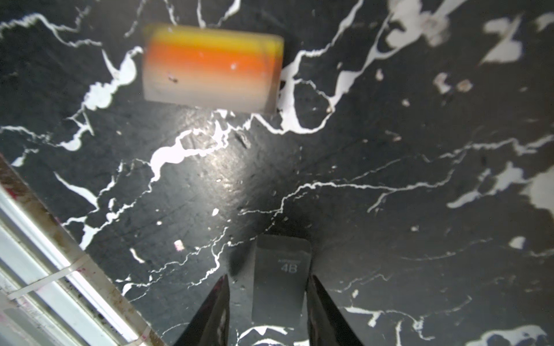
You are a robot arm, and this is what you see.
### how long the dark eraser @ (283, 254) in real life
Around 4.5cm, longest side.

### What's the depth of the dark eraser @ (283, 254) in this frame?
8.5cm, roughly.

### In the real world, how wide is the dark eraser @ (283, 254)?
I'd estimate 2.4cm.

